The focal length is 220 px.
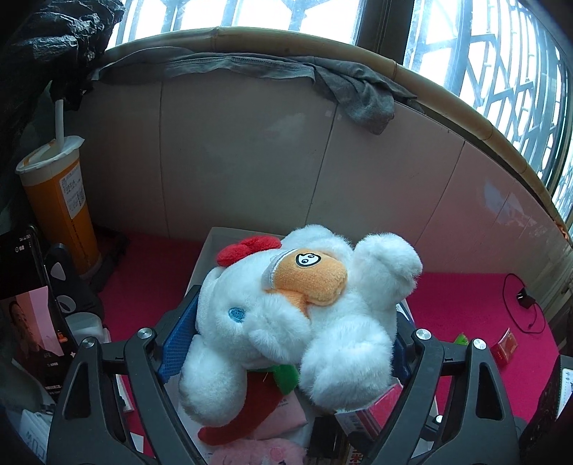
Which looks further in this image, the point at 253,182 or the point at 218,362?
the point at 253,182

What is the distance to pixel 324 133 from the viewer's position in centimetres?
22.2

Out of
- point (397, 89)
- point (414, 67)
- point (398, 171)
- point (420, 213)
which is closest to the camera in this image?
point (397, 89)

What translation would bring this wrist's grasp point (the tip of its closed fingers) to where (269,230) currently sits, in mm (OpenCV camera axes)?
(-18, -40, 169)

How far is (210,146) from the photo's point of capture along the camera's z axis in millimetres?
227

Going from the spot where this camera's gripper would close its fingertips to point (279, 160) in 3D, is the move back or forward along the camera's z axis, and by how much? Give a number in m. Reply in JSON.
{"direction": "forward", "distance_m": 0.110}

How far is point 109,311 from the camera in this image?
185 mm

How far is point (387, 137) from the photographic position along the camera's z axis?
0.221m

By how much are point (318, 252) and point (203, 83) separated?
8.55 inches

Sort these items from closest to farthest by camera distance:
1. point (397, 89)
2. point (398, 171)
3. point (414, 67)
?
1. point (397, 89)
2. point (398, 171)
3. point (414, 67)

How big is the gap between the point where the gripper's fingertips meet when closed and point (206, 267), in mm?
148

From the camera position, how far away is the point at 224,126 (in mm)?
214

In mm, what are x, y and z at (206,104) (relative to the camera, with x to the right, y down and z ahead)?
(-83, -139, 198)

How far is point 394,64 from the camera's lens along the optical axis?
0.184 metres

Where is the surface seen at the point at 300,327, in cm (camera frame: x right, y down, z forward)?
(0.5, 2.9, 6.3)

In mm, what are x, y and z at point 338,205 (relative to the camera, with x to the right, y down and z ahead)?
(71, -37, 277)

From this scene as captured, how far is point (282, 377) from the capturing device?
0.384 ft

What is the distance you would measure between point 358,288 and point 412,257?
0.021 metres

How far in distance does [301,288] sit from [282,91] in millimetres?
205

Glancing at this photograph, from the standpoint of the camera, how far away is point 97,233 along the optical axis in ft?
0.772

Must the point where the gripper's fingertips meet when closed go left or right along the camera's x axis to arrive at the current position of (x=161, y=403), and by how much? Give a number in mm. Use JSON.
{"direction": "left", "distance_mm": 33}

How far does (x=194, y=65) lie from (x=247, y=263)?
0.212 m

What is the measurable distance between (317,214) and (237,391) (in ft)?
0.793

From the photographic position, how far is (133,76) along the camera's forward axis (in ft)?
0.514

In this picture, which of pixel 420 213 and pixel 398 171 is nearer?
pixel 398 171

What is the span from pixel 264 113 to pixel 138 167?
17.5 cm

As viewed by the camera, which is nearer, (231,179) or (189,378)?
(189,378)
